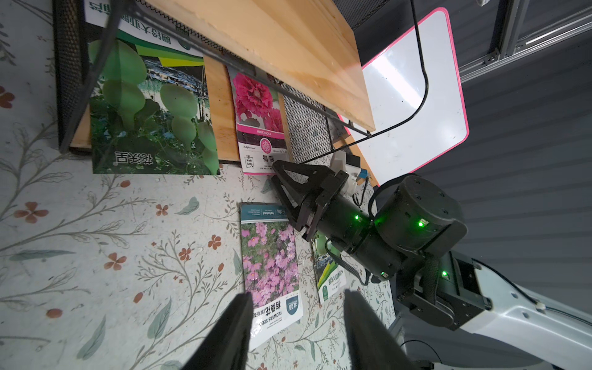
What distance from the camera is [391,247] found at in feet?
0.764

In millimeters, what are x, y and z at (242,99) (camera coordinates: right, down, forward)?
(-79, -120, 314)

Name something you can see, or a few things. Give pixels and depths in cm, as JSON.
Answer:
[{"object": "floral mat", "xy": [96, 240], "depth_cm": 17.2}, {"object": "gourd packet", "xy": [147, 105], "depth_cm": 20.5}]

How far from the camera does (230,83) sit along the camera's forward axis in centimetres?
30.3

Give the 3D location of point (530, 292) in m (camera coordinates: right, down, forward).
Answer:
(0.274, 0.118, 0.241)

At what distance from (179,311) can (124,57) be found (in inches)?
9.38

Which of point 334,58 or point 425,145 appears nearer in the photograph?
point 334,58

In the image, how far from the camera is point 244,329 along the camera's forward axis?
0.086 m

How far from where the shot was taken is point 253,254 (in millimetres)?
286

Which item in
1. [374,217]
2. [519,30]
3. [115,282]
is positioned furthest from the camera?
[519,30]

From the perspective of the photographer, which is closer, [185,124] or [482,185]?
[185,124]

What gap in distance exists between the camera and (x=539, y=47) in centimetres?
59.1

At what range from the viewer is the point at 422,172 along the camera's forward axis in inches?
29.77

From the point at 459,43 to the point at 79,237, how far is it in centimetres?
90.4

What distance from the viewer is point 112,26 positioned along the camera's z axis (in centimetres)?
8.0

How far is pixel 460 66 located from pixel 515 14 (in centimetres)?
18.8

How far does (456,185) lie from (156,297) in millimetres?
833

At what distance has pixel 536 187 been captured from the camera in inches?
22.54
